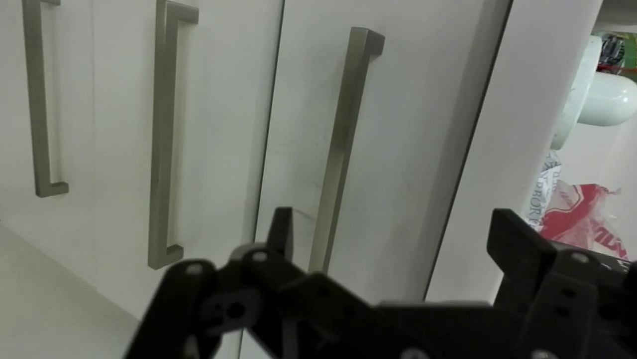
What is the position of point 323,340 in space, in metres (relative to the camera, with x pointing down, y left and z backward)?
(0.037, -0.001, -0.085)

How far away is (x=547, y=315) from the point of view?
0.082m

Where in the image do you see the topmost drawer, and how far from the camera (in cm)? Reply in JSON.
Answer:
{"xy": [413, 124], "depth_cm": 26.0}

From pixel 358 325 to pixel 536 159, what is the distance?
167 millimetres

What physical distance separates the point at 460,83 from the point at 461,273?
122 mm

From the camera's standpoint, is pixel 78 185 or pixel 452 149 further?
pixel 78 185

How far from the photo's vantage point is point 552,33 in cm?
18.4

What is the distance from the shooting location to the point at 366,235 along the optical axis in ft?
0.973

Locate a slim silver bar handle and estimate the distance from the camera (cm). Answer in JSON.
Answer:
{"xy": [343, 144], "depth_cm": 25.5}

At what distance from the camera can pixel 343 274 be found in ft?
1.033

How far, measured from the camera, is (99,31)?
1.353ft

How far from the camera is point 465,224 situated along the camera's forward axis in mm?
224

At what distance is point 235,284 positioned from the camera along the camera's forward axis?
111 mm

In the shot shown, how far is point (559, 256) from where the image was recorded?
0.385 feet

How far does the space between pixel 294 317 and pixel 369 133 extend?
0.207 metres

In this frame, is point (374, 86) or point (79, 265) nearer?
point (374, 86)

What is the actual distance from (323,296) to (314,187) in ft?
0.723

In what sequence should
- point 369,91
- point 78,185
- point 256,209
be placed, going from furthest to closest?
point 78,185, point 256,209, point 369,91

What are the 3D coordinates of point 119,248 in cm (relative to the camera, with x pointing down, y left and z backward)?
(8.3, 24.7, -45.0)
